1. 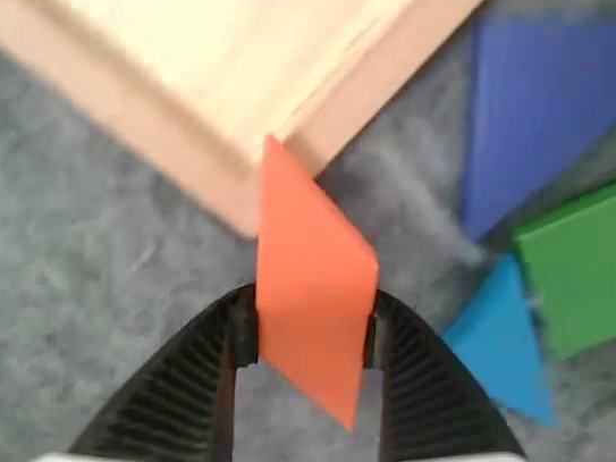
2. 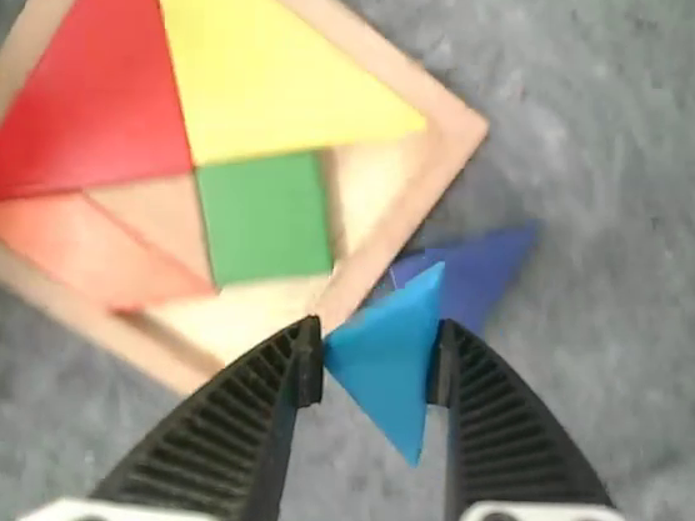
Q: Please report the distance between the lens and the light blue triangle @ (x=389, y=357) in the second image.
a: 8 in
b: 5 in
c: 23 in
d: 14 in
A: b
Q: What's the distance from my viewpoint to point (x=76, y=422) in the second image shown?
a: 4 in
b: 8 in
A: b
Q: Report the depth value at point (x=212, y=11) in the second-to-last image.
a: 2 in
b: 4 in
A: b
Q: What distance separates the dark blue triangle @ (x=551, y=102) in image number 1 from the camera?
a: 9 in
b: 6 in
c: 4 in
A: c
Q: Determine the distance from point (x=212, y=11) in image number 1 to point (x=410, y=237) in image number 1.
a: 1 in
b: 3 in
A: b
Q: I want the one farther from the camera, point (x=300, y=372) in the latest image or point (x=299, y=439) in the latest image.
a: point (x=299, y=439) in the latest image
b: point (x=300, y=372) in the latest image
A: a
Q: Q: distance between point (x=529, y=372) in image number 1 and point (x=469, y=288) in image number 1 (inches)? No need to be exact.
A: 1 in
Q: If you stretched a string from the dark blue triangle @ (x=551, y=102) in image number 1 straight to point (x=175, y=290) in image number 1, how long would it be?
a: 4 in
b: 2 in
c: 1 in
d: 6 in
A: a
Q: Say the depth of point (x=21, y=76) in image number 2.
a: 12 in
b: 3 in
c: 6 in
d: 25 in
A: c
